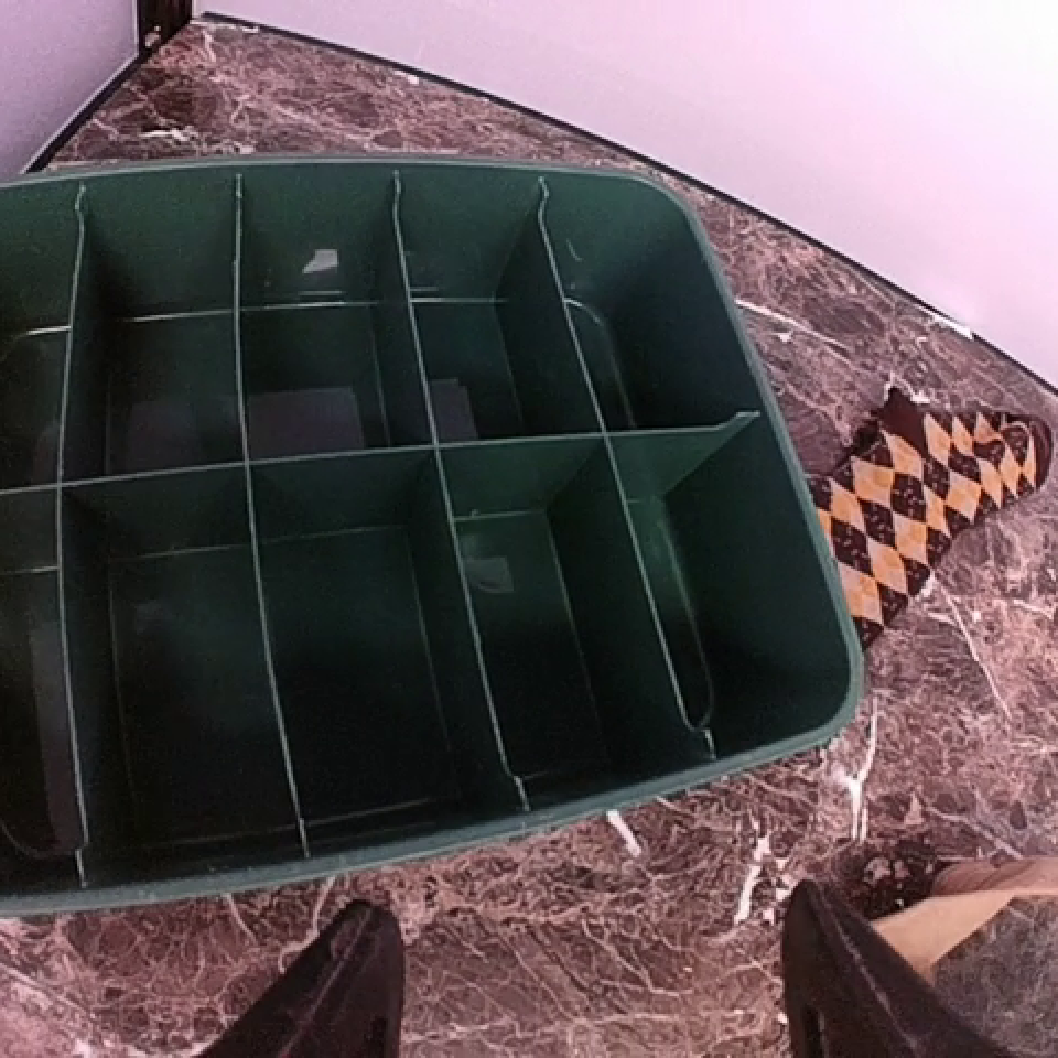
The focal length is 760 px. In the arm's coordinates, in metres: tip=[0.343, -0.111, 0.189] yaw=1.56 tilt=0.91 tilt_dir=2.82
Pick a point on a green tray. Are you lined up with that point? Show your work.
Green tray: at (353, 519)
Spot straight below the gripper: (402, 880)
Error right in the picture ≈ -0.027 m
Error up in the picture ≈ 0.128 m
Picture right, in the arm's axes = (cos(yaw), sin(yaw)) = (cos(1.56), sin(1.56)) = (0.011, 1.000)
Picture up, in the arm's axes = (-sin(yaw), cos(yaw)) = (-1.000, 0.011)
Move = error right · picture right + error up · picture up = -0.027 · (0.011, 1.000) + 0.128 · (-1.000, 0.011) = (-0.128, -0.026) m
New position = tip + move = (0.343, -0.111) + (-0.128, -0.026) = (0.215, -0.137) m
Distance to move = √((-0.128)² + (-0.026)²) = 0.131 m
Lined up (within 0.02 m)? 0.131 ≥ 0.02, so no
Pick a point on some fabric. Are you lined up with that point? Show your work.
Fabric: at (926, 474)
Spot straight below the gripper: (402, 880)
Error right in the picture ≈ 0.271 m
Error up in the picture ≈ 0.201 m
Picture right, in the arm's axes = (cos(yaw), sin(yaw)) = (cos(1.56), sin(1.56)) = (0.011, 1.000)
Picture up, in the arm's axes = (-sin(yaw), cos(yaw)) = (-1.000, 0.011)
Move = error right · picture right + error up · picture up = 0.271 · (0.011, 1.000) + 0.201 · (-1.000, 0.011) = (-0.198, 0.273) m
New position = tip + move = (0.343, -0.111) + (-0.198, 0.273) = (0.145, 0.162) m
Distance to move = √((-0.198)² + 0.273²) = 0.337 m
Lined up (within 0.02 m)? 0.337 ≥ 0.02, so no
